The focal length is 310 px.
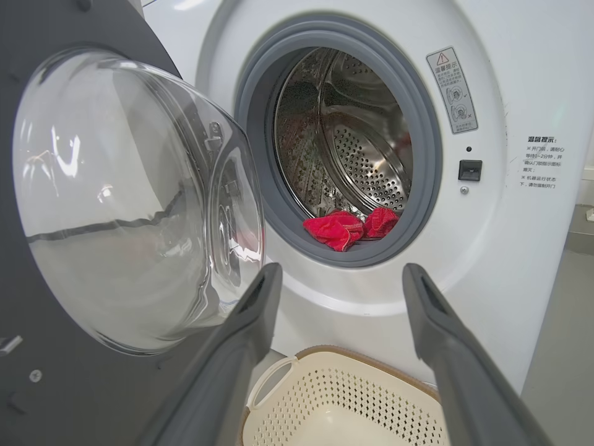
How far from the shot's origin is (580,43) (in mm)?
197

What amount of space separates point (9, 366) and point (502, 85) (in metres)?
0.387

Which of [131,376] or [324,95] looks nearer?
[131,376]

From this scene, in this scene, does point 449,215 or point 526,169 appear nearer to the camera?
point 526,169

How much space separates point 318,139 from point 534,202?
1.841 ft

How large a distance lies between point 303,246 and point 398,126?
0.353 m

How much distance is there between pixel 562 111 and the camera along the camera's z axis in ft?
0.722

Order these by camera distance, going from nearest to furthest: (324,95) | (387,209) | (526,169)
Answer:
(526,169) < (387,209) < (324,95)

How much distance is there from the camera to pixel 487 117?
0.270 m

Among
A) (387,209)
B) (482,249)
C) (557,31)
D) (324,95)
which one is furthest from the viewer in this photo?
(324,95)

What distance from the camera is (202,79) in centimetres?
47.9

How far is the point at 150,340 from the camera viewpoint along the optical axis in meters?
0.278

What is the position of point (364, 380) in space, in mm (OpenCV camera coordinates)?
(112, 263, 497)

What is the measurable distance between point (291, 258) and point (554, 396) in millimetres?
526

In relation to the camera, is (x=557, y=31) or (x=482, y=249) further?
(x=482, y=249)

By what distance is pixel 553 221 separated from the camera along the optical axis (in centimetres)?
25.5

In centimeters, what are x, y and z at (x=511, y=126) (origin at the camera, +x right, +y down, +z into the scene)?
(19.0, -8.6, 24.7)

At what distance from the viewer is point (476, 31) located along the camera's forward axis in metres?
0.238

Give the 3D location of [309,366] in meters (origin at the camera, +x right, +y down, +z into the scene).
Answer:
(0.021, 0.247, 0.525)

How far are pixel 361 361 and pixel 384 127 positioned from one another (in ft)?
1.610

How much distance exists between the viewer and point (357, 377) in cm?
50.4

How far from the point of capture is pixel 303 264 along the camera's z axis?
1.744 ft

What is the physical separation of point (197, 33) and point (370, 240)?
1.305 ft
